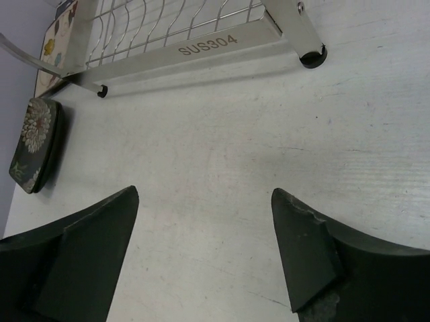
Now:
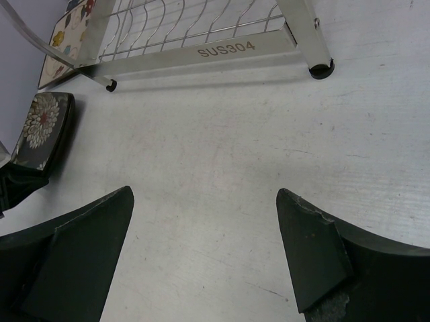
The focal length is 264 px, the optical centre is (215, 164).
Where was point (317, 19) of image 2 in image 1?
[301, 3]
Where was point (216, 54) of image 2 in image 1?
[198, 51]
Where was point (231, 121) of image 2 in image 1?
[222, 120]
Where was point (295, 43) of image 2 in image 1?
[280, 32]
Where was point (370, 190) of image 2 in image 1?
[374, 187]
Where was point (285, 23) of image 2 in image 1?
[266, 11]
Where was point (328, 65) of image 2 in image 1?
[319, 52]
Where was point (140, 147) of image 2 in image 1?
[134, 154]
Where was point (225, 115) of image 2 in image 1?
[216, 115]
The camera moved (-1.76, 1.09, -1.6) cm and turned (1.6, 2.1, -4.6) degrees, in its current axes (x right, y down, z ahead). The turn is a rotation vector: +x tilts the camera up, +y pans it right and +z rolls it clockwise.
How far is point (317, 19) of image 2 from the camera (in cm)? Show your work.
Match in image 1: (301, 3)
Lens distortion: small
With the camera's turn undone = (301, 3) rotated by (-1.6, -2.1, 4.6) degrees = (301, 22)
Parallax in x = 301 - 317 = -16 px
Pixels from centre = 301 - 215 = 86 px
Depth = (focal length × move right - pixels from centre × move ahead) / parallax = (264 × (-1.76) - 86 × (-1.6)) / (-16) = (-464.64 - (-137.6)) / (-16) = -327.04 / (-16) = 20.4 cm
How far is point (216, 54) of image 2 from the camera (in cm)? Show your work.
Match in image 1: (198, 51)
Lens distortion: small
With the camera's turn undone = (198, 51) rotated by (-1.6, -2.1, 4.6) degrees = (197, 58)
Parallax in x = 197 - 216 = -19 px
Pixels from centre = 197 - 215 = -18 px
Depth = (focal length × move right - pixels from centre × move ahead) / parallax = (264 × (-1.76) - (-18) × (-1.6)) / (-19) = (-464.64 - 28.8) / (-19) = -493.44 / (-19) = 26.0 cm
